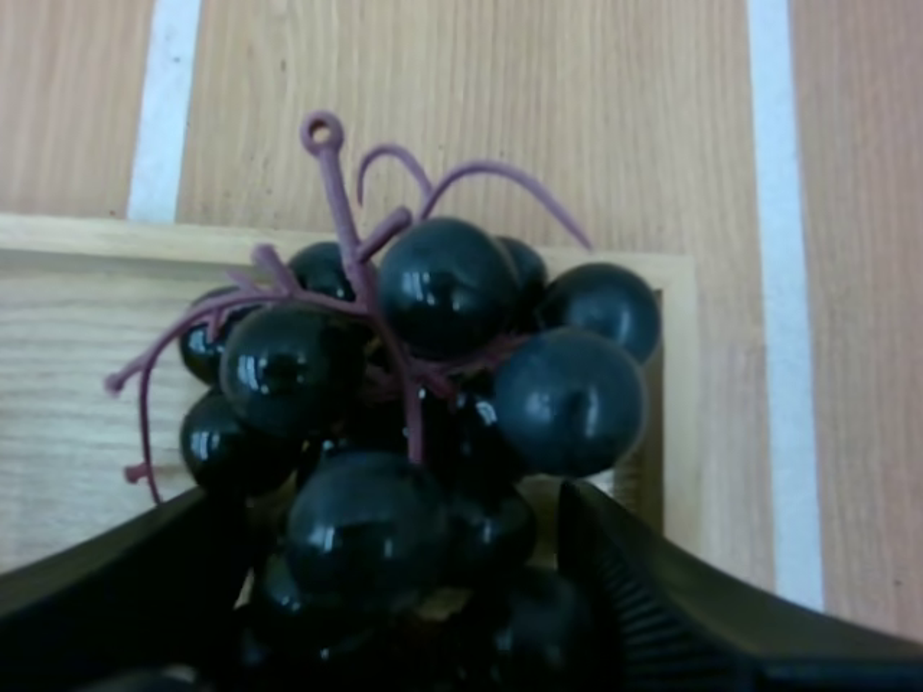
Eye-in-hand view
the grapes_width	2.0 cm
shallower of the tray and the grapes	The grapes
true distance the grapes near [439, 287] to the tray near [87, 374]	9.8 cm
